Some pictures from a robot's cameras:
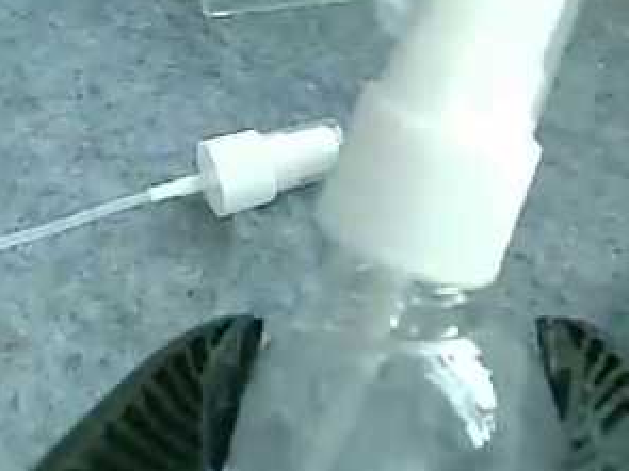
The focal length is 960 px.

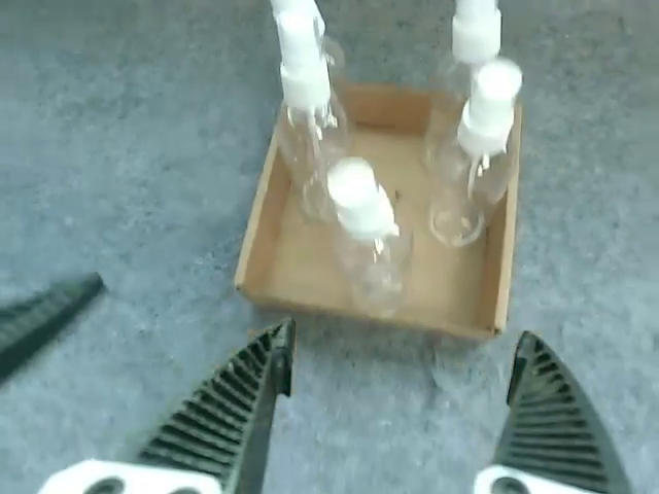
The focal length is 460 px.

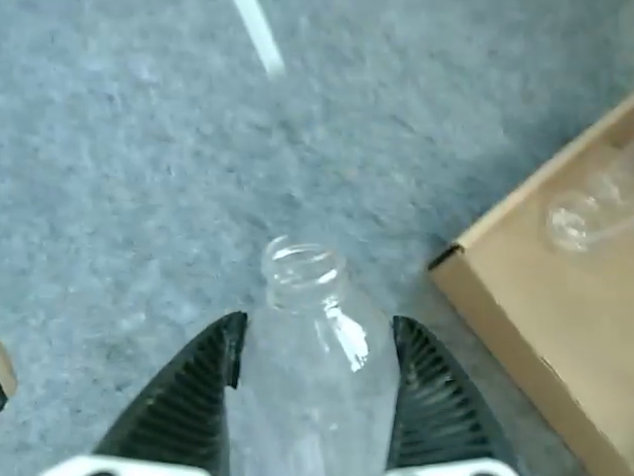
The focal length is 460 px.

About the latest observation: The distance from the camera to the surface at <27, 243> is 21 cm.
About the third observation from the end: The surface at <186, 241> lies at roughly 28 cm from the camera.
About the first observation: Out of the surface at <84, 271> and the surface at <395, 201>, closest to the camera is the surface at <395, 201>.
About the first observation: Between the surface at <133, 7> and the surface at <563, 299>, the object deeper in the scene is the surface at <133, 7>.
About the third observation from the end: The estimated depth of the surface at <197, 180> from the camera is 28 cm.
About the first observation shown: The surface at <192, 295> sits 27 cm from the camera.
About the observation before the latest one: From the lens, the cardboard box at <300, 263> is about 31 cm away.
